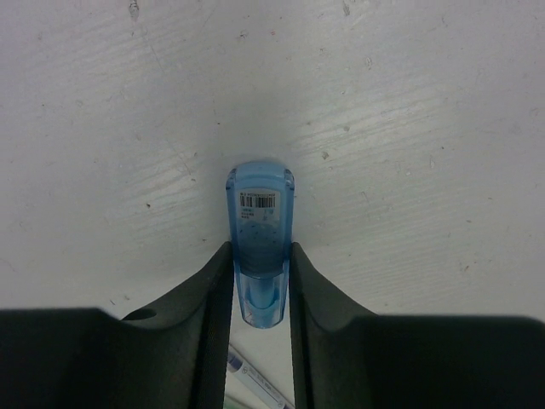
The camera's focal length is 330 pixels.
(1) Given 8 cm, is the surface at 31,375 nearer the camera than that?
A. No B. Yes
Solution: B.
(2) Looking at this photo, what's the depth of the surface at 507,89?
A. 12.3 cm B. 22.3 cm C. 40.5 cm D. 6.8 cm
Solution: A.
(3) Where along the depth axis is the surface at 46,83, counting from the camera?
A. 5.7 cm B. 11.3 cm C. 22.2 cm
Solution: B.
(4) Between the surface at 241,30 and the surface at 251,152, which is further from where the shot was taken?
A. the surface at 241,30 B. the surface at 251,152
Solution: B.
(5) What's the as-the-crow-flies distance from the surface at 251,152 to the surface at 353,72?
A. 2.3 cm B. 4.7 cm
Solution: B.
